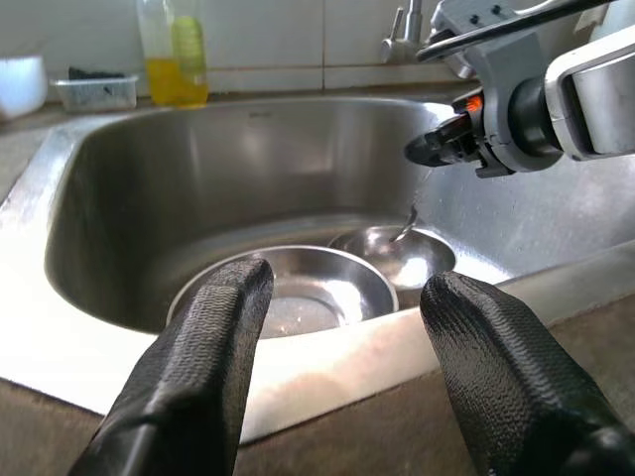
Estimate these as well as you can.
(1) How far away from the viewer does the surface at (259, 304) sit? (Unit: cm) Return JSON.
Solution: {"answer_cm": 10}
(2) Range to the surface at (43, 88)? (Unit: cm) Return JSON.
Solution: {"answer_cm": 43}
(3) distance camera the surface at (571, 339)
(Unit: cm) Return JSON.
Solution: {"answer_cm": 13}
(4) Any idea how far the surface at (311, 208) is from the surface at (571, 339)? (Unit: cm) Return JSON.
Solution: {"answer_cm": 51}
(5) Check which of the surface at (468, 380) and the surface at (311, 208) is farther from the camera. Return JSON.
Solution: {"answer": "surface at (311, 208)"}
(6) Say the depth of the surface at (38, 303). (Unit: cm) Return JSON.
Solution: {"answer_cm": 14}
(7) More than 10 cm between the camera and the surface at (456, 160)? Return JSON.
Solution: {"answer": true}
